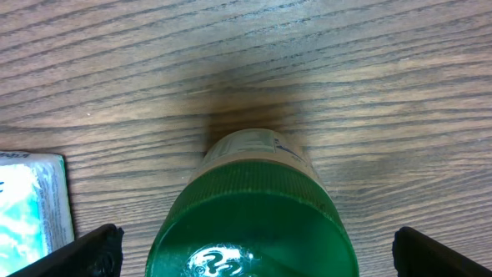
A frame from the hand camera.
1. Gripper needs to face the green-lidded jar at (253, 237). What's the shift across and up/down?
0.3 centimetres to the left; 1.6 centimetres up
